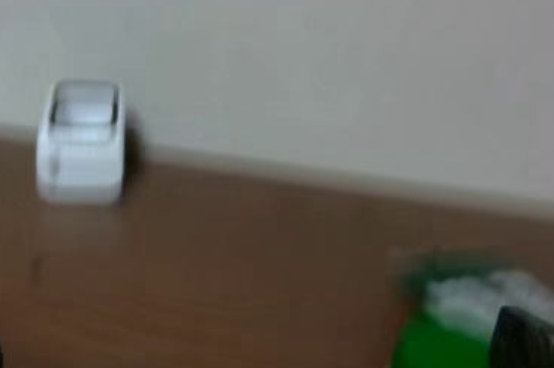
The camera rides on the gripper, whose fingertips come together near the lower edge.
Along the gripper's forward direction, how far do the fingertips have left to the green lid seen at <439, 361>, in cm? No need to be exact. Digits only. 11
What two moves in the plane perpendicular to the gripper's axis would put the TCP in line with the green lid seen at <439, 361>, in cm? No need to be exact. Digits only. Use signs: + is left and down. (-10, 11)
